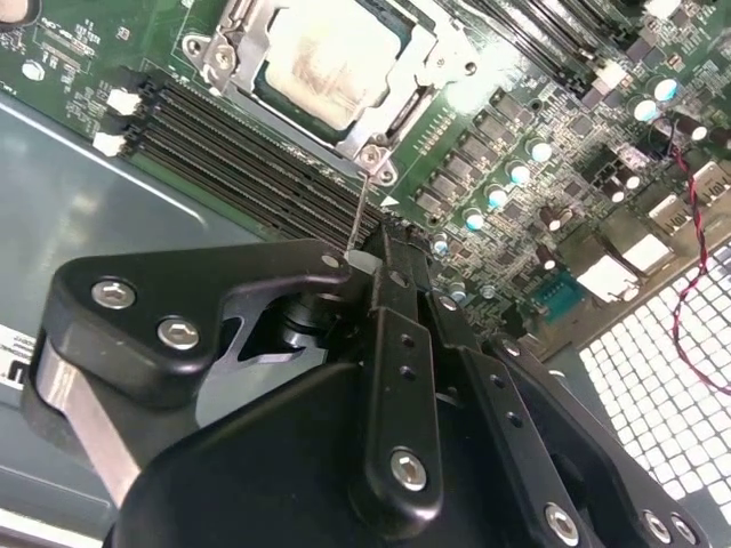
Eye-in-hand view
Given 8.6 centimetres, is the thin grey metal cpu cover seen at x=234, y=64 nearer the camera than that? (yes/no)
no
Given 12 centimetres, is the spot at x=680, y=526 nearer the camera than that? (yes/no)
yes
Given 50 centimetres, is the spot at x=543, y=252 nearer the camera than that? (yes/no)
yes
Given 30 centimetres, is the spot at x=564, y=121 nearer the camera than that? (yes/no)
yes
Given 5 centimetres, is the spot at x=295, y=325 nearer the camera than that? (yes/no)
no
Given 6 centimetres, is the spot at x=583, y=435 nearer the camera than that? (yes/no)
no
